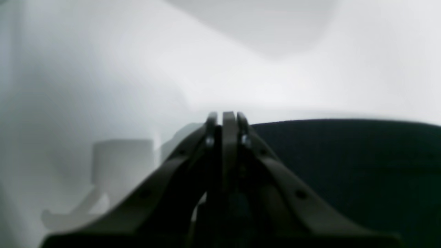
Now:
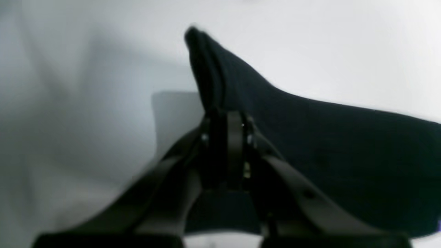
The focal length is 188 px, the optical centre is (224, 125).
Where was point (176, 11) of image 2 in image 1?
[158, 112]
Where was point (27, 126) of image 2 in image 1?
out of view
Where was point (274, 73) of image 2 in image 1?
hidden
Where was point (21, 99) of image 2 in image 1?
out of view
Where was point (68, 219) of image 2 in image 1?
out of view
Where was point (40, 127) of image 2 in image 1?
out of view
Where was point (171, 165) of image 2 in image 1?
on the gripper
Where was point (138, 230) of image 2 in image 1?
on the gripper
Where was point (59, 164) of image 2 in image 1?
out of view
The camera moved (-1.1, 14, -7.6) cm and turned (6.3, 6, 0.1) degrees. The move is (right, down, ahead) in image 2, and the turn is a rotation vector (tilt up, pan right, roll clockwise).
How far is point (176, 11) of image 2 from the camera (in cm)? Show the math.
Same point in image 1: (158, 112)
Lens distortion: small
Without the rotation = (158, 112) rotated by (-6.3, -6, -0.1) degrees = (135, 133)
Shift in y = 133 - 11 = 122 px
Pixels from centre = 133 - 125 = 8 px
Depth = (focal length * move down - pixels from centre * move ahead) / shift = (188 * 14 - 8 * (-7.6)) / 122 = (2632 - (-60.8)) / 122 = 2692.8 / 122 = 22.1 cm
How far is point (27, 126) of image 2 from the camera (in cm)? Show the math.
Same point in image 1: out of view, so can't triangulate
Estimated depth ~ 18.5 cm
